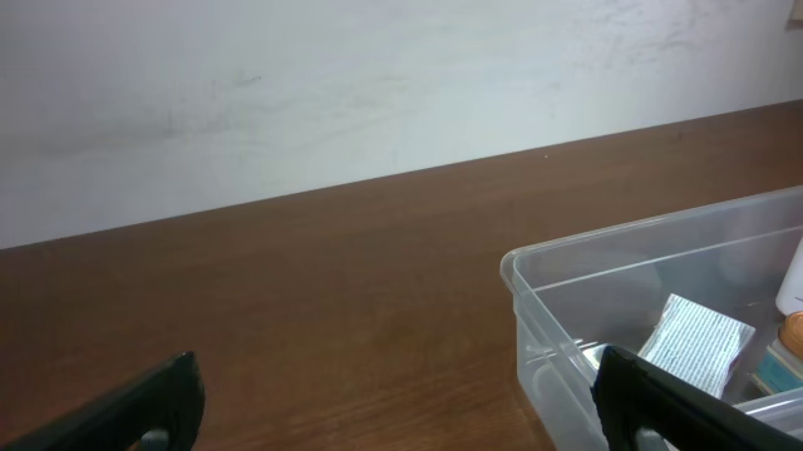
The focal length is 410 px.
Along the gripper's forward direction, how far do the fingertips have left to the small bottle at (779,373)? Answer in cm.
11.1 centimeters.
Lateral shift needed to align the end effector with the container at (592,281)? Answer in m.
Right 0.131 meters.
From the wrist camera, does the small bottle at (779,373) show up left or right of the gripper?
Right.
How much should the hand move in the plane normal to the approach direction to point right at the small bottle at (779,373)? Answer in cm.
Right 23.0 centimeters / down 11.6 centimeters.
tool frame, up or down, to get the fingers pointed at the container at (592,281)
Down.
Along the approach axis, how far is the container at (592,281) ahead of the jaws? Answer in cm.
16.4 centimeters.
